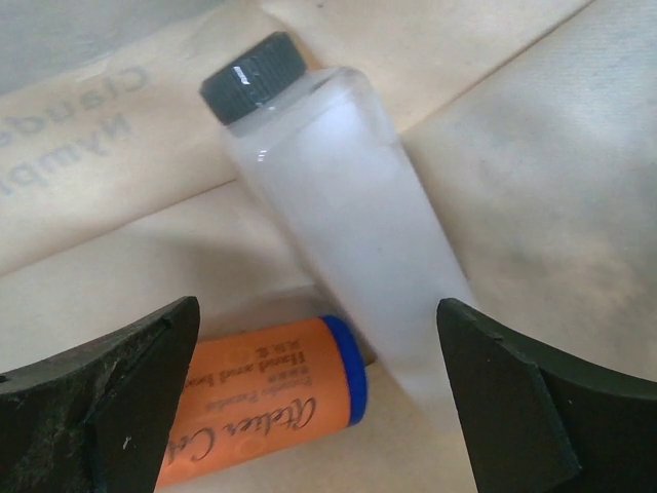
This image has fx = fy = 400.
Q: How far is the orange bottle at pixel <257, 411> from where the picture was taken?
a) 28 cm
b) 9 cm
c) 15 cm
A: c
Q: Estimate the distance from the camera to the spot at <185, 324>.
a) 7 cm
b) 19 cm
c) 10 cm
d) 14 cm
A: d
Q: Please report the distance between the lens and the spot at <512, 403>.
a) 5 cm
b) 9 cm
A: b
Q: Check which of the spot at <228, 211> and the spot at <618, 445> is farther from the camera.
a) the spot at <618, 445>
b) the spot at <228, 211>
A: b
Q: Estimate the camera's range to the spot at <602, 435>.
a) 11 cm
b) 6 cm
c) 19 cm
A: b
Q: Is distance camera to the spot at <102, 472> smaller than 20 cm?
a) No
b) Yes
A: b
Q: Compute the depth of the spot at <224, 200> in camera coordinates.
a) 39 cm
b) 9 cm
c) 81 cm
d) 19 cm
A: d
